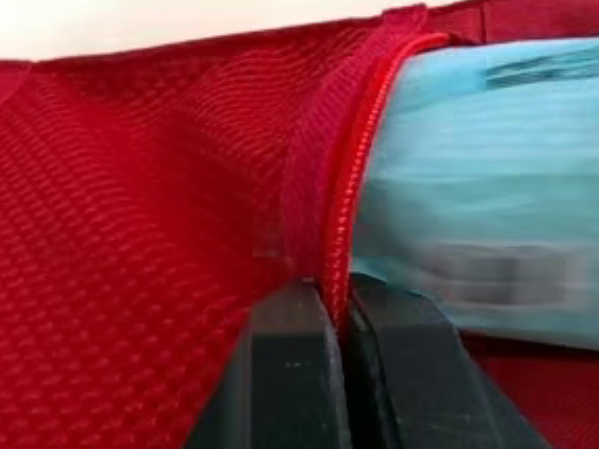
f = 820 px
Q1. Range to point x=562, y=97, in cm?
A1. 11.6

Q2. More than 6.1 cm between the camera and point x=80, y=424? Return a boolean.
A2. true

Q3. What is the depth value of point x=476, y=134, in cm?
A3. 11.5

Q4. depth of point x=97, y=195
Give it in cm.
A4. 15.5

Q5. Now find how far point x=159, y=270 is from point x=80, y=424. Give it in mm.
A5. 29

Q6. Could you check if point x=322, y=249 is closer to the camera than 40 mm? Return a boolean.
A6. false

